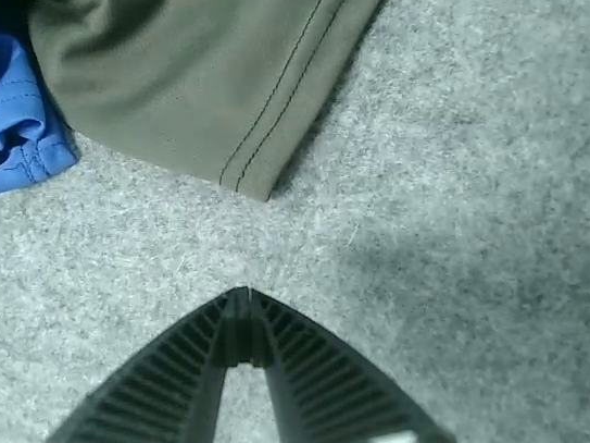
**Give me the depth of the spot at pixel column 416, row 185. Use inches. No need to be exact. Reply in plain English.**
The range from the camera to the spot at pixel column 416, row 185 is 7 inches.

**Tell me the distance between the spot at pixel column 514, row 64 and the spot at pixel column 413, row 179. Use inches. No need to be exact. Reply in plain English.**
The direct distance between the spot at pixel column 514, row 64 and the spot at pixel column 413, row 179 works out to 2 inches.

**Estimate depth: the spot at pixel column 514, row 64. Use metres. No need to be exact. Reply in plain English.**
From where the picture was taken, the spot at pixel column 514, row 64 is about 0.18 metres away.

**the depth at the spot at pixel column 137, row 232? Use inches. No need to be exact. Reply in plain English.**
The spot at pixel column 137, row 232 sits 8 inches from the camera.

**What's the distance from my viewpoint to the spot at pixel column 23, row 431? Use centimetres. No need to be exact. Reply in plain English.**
Relative to the camera, the spot at pixel column 23, row 431 sits at a depth of 20 centimetres.

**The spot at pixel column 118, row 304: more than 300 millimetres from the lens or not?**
no

